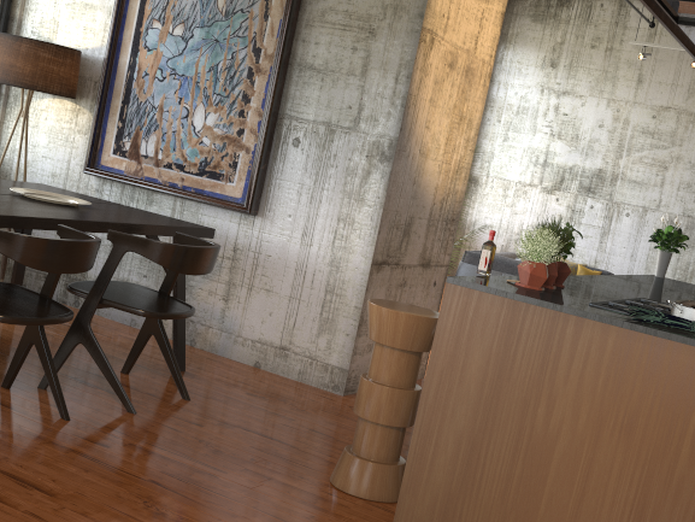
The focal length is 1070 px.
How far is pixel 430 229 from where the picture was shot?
8.34 meters

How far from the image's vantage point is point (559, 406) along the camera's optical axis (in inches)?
167

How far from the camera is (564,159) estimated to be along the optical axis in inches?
719

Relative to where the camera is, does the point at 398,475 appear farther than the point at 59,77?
No

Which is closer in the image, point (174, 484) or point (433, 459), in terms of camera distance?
point (433, 459)

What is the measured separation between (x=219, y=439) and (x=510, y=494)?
6.75ft

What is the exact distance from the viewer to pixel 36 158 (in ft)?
29.3

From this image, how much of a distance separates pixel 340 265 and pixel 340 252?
0.09 meters

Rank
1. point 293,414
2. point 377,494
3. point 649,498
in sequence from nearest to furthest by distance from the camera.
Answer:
1. point 649,498
2. point 377,494
3. point 293,414

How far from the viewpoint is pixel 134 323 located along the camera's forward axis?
844cm

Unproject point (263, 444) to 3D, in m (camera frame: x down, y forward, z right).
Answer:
(1.02, 5.97, -0.47)

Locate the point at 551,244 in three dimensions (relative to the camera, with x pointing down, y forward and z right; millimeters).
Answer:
(-74, 4725, 892)

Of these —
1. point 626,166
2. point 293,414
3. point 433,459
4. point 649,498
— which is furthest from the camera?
point 626,166

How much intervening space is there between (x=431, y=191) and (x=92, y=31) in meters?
3.09

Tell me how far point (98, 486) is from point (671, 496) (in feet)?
7.96

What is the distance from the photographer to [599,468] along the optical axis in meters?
4.17

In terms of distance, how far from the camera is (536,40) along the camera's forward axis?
18508 mm

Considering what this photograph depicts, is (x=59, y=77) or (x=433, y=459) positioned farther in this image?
(x=59, y=77)

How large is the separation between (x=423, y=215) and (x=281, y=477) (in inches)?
126

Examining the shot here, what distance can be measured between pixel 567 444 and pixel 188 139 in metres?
4.74

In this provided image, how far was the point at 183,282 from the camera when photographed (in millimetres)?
7206

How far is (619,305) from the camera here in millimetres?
4785

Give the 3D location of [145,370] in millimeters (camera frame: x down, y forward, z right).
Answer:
(731, 7081, -1351)
